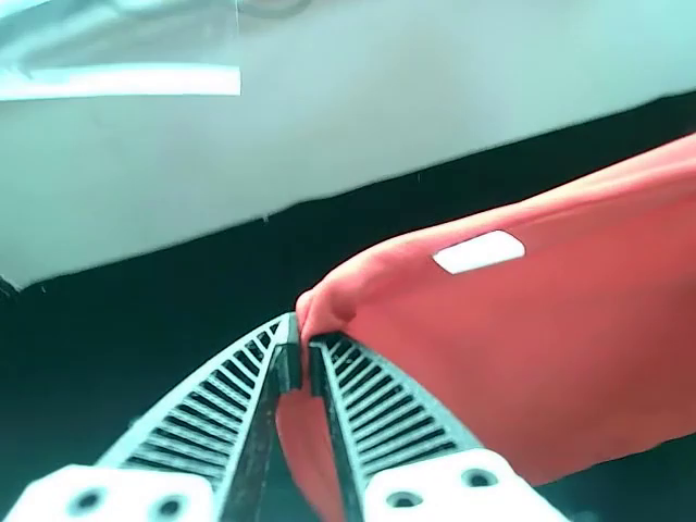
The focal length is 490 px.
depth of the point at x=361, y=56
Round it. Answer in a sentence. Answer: The point at x=361, y=56 lies at roughly 46 cm from the camera.
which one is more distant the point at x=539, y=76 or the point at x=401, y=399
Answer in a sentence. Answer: Between the point at x=539, y=76 and the point at x=401, y=399, the object deeper in the scene is the point at x=539, y=76.
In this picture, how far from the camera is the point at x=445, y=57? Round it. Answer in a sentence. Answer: The range from the camera to the point at x=445, y=57 is 45 cm.
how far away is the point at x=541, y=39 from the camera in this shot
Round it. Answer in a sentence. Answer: The point at x=541, y=39 lies at roughly 44 cm from the camera.
